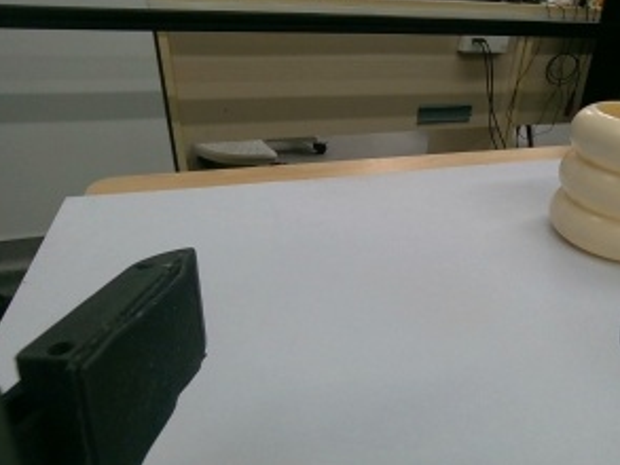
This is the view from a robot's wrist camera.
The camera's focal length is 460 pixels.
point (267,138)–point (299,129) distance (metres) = 0.1
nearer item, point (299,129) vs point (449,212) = point (449,212)
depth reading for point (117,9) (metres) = 1.0
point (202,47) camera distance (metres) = 1.3
